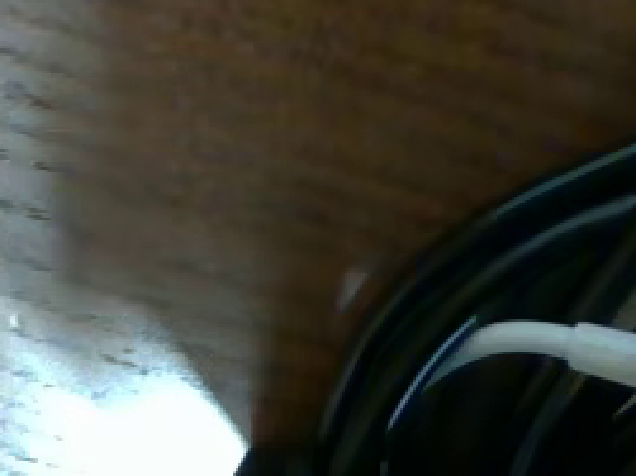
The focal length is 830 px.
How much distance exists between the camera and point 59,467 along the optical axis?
0.097 meters

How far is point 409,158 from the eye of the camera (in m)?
0.078

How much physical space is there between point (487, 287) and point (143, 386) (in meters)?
0.039

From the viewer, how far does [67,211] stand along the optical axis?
0.266ft

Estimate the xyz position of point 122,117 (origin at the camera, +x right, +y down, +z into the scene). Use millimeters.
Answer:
(-18, -11, 77)

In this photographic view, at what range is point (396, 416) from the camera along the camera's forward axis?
0.085m

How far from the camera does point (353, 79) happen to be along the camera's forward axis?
0.075 m

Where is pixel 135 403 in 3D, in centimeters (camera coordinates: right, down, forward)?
(-2.0, 1.8, 9.2)

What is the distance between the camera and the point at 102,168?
3.12 inches

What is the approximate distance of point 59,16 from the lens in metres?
0.072

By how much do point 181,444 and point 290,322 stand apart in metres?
0.021

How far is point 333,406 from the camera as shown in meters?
0.089

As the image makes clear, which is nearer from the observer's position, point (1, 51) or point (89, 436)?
point (1, 51)

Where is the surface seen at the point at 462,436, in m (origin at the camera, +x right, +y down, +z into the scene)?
(0.016, 0.022, 0.091)

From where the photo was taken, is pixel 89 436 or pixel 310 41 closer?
pixel 310 41

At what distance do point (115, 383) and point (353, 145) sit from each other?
38 millimetres

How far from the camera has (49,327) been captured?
88 mm

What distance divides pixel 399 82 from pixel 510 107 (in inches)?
0.42

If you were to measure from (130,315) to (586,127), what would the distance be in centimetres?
4.9

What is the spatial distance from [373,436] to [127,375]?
0.089 ft
